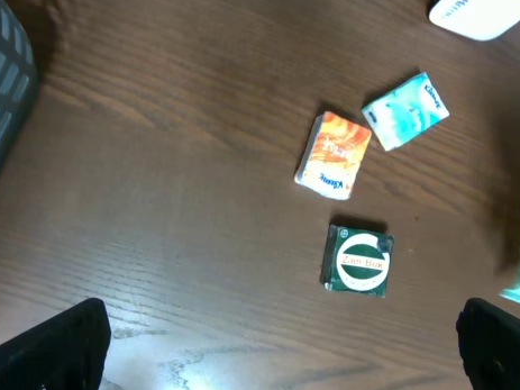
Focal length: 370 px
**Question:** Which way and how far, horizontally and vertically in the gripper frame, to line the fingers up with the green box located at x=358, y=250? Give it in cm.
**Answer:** right 7.7 cm / down 13.7 cm

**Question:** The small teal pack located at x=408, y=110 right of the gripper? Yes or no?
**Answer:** yes

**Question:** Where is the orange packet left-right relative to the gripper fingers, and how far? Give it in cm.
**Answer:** right 5.6 cm

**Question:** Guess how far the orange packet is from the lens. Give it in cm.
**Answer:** 35.1 cm

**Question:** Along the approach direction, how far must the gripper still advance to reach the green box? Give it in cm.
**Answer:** 22.5 cm

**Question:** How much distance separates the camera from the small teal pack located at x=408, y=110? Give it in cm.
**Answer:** 36.8 cm

